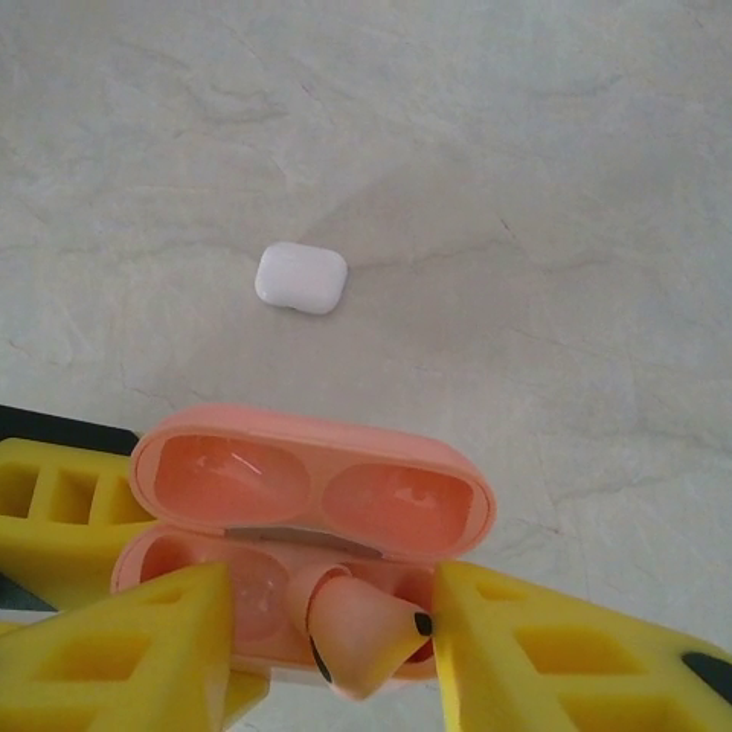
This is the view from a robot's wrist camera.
### Which is farther from the spot the photo was taken from, the closed white case or the salmon-pink earbud?
The closed white case

### Set the gripper width for the closed white case: how wide is it?
2.4 inches

